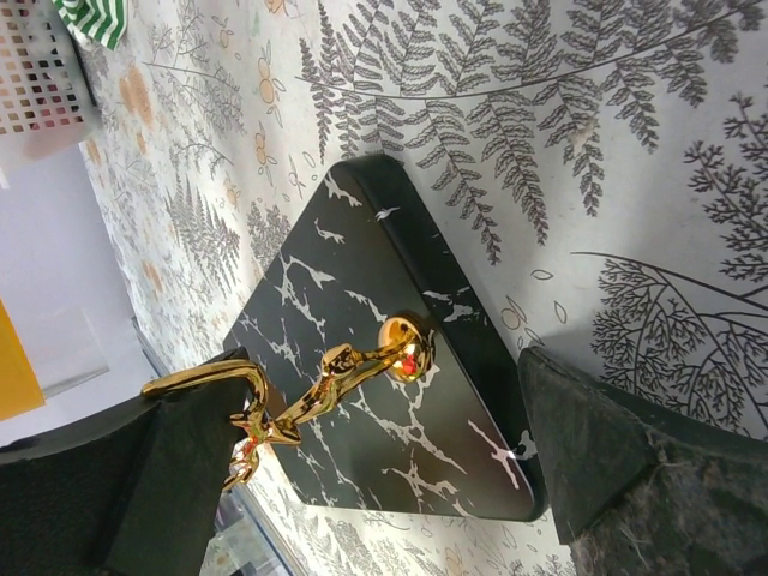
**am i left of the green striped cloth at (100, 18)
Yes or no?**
No

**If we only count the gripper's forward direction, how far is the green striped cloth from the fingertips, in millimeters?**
286 millimeters

